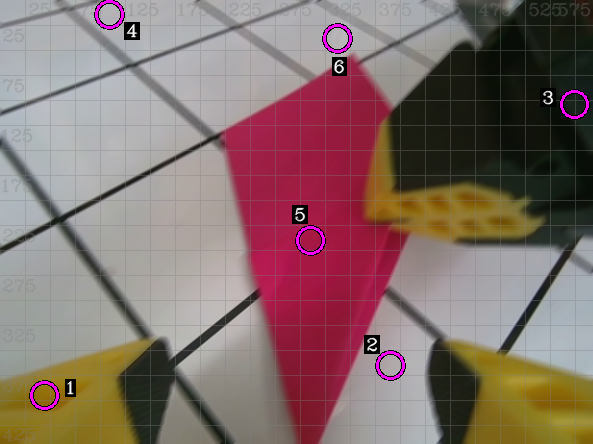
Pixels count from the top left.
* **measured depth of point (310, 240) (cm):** 18.7
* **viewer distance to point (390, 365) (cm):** 16.4
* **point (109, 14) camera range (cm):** 30.7
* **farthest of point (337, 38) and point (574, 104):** point (337, 38)
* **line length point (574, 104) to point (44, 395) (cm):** 11.9
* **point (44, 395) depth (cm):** 7.0
